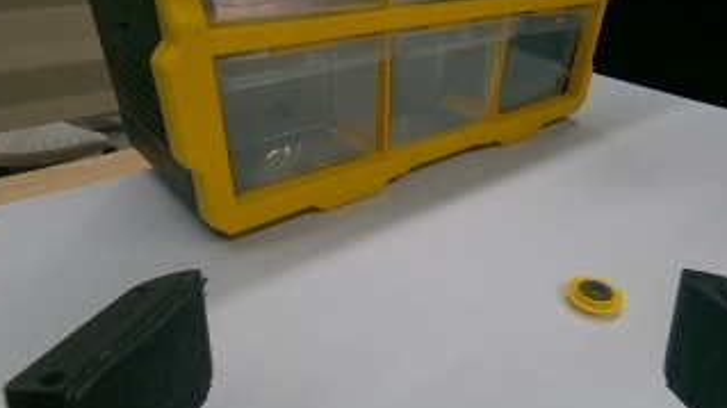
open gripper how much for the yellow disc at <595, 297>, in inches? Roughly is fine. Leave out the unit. 1
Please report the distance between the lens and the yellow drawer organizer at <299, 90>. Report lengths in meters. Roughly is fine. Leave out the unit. 0.29
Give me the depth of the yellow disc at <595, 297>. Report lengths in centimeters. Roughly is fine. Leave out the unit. 26
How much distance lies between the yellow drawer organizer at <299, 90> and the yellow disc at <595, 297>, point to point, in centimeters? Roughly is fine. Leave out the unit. 21
